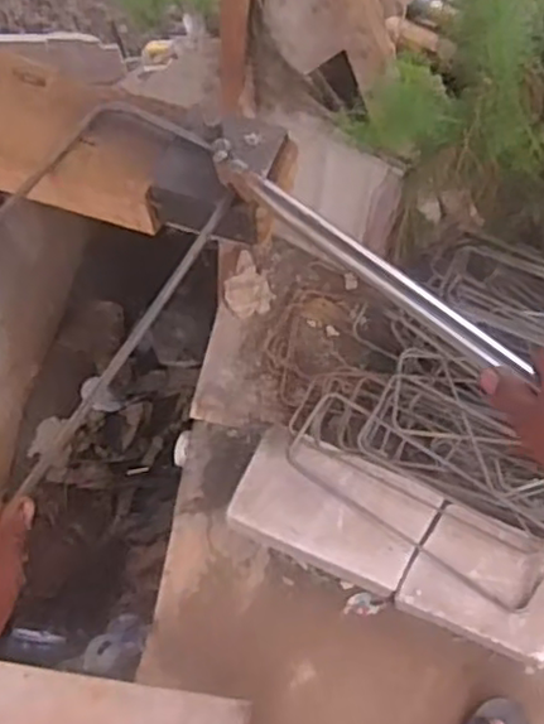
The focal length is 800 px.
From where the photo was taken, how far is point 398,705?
1242mm

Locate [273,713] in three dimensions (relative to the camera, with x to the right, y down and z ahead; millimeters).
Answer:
(4, 590, 1285)

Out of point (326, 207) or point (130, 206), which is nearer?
point (130, 206)

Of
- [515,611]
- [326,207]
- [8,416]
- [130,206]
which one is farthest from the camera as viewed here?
[8,416]

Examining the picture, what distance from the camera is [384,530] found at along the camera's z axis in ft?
4.46

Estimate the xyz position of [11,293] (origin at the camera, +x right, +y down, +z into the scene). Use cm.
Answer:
(-59.4, -14.9, 191.5)

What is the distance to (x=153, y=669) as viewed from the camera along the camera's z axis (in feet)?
4.43

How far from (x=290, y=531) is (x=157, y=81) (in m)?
0.81

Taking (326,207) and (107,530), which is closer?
(326,207)

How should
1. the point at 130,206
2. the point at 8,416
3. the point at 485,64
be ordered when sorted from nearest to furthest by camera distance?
the point at 130,206 → the point at 485,64 → the point at 8,416

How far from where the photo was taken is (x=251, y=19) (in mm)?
1234

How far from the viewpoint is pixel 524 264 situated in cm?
142.1

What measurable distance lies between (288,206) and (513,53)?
0.57 metres

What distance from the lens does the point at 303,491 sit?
4.592 ft

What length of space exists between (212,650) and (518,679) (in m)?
0.52

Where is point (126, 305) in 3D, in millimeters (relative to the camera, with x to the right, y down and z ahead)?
(-377, -138, 2164)

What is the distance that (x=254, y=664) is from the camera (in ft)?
4.40

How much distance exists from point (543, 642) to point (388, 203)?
0.78 metres

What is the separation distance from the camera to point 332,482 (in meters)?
1.41

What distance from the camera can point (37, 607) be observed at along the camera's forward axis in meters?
1.93

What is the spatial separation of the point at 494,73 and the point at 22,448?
141.9 cm

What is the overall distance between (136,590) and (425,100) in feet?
4.54

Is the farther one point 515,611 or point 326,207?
point 326,207
